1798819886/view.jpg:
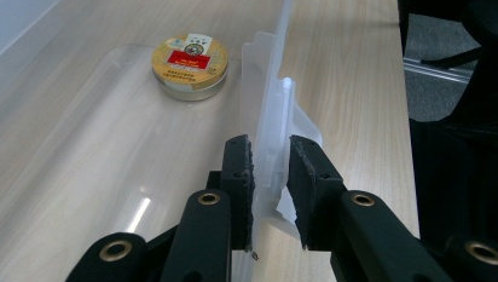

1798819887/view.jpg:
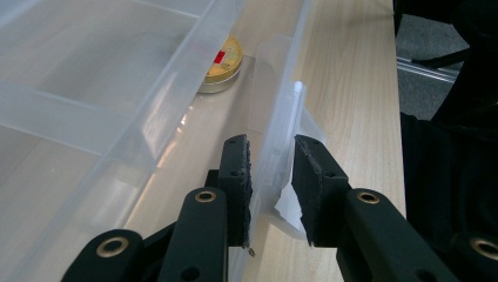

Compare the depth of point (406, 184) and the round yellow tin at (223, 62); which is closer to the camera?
the round yellow tin at (223, 62)
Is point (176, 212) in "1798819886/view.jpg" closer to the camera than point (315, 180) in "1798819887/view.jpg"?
no
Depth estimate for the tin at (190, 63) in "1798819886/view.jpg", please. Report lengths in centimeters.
about 23.8 centimetres
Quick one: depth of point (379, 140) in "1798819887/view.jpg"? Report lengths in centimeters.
about 24.2 centimetres
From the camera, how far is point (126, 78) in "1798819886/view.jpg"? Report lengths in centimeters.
about 25.9 centimetres
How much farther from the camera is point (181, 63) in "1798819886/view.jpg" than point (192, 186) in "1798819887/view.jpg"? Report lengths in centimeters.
3.5 centimetres
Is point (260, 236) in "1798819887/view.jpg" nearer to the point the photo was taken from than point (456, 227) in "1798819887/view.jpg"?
yes
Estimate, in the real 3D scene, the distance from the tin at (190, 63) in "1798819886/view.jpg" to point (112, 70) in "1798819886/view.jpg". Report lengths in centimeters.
about 8.8 centimetres
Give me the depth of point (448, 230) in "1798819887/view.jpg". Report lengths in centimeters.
about 25.6 centimetres
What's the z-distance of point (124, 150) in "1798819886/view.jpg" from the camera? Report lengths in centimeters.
about 21.5 centimetres
